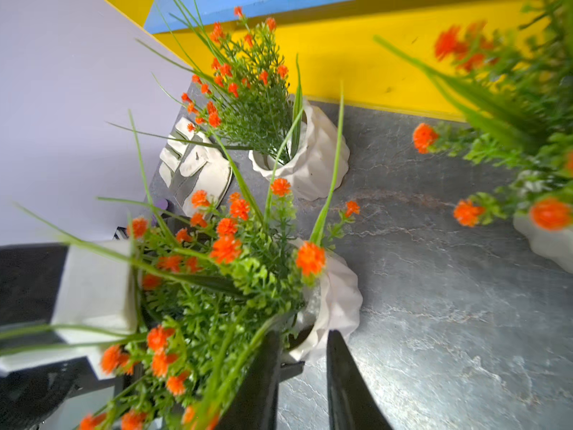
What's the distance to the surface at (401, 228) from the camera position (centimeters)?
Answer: 22
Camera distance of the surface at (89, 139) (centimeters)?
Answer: 51
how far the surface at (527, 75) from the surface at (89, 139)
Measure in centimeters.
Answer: 65
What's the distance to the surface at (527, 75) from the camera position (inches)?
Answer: 3
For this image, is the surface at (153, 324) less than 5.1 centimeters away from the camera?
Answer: No
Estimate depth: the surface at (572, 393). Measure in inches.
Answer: 6
